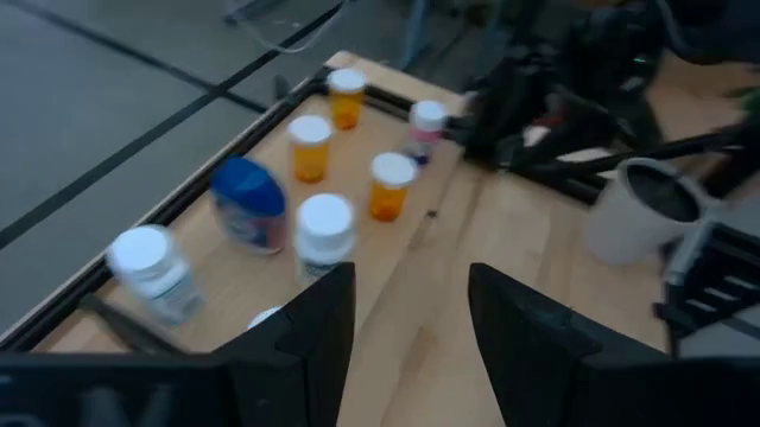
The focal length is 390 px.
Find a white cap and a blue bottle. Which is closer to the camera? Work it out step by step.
White cap: pixel (394, 167), depth ≈ 38.8 cm
Blue bottle: pixel (249, 196), depth ≈ 31.6 cm
Comparison: 31.6 < 38.8
Closer: blue bottle
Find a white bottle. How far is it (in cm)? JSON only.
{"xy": [149, 265], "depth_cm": 26.8}
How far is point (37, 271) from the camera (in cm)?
131.1
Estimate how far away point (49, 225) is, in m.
1.423
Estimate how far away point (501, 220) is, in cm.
66.4
